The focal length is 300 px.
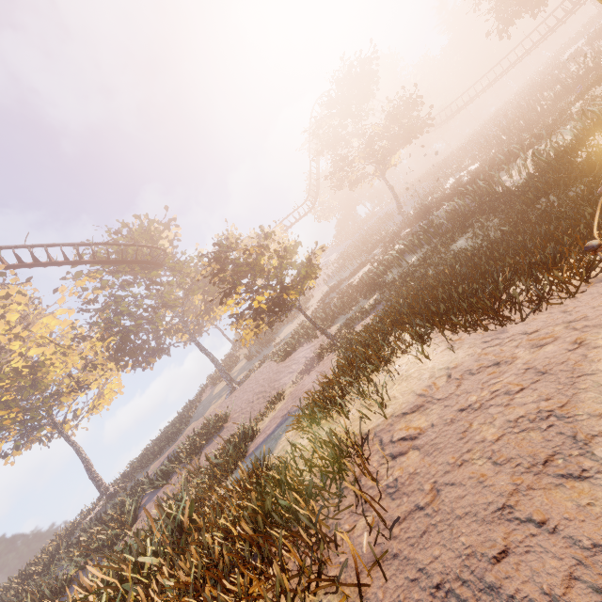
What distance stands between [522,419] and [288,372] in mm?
15894

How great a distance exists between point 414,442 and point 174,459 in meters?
18.7

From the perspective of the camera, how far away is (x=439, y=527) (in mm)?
2123

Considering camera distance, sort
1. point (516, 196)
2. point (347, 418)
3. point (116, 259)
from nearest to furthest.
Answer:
point (347, 418) → point (516, 196) → point (116, 259)

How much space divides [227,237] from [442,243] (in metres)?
9.54

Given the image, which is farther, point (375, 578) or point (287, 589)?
point (287, 589)

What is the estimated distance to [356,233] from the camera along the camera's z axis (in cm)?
5750

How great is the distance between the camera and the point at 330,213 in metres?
76.1

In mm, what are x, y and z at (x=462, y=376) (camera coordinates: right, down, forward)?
(2062, 968, 3848)

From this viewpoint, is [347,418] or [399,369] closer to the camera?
[347,418]

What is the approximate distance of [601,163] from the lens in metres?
7.70

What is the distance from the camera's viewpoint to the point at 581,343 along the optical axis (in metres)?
2.91

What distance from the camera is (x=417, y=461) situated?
291 cm

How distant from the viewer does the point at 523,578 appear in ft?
5.12

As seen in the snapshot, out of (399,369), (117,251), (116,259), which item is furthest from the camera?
(117,251)

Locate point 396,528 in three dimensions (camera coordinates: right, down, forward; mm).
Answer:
(761, 1812, 2400)

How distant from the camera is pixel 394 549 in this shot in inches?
88.4

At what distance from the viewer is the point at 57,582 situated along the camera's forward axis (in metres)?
12.9

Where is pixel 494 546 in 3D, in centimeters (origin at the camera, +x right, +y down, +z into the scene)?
(113, 144, 176)

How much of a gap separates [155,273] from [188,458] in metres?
15.1

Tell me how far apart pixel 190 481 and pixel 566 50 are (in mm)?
73185

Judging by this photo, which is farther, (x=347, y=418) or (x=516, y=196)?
(x=516, y=196)

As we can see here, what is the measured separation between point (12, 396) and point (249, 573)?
3528cm
